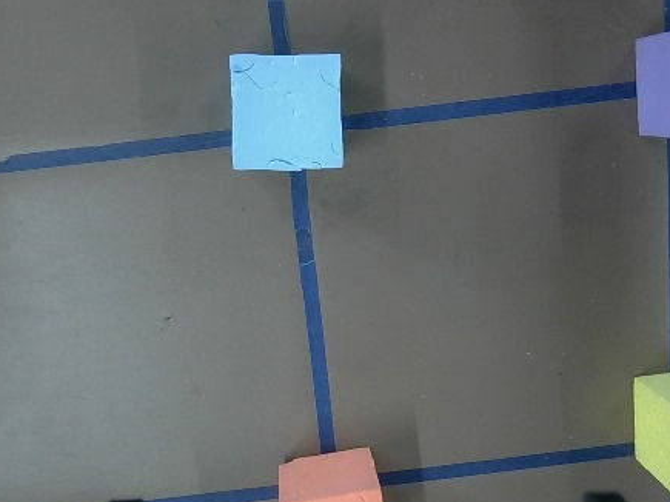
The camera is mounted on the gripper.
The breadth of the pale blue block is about 5.6 cm.
